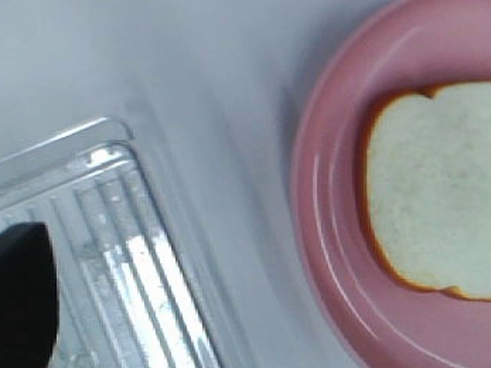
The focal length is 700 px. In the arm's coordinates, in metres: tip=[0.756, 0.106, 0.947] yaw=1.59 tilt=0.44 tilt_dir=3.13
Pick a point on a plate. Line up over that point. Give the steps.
Plate: pixel (470, 363)
Spot straight below the gripper: (277, 185)
Offset right in the picture ≈ 0.093 m
Offset up in the picture ≈ -0.082 m
Picture right, in the arm's axes = (cos(yaw), sin(yaw)) = (cos(1.59), sin(1.59)) = (-0.019, 1.000)
Picture up, in the arm's axes = (-sin(yaw), cos(yaw)) = (-1.000, -0.019)
Move = offset right × picture right + offset up × picture up = 0.093 × (-0.019, 1.000) + (-0.082) × (-1.000, -0.019) = (0.080, 0.095) m
New position = tip + move = (0.756, 0.106) + (0.080, 0.095) = (0.836, 0.201) m
Length of the move = √(0.080² + 0.095²) = 0.124 m
Lined up already (within 0.02 m)? 0.124 ≥ 0.02, so no
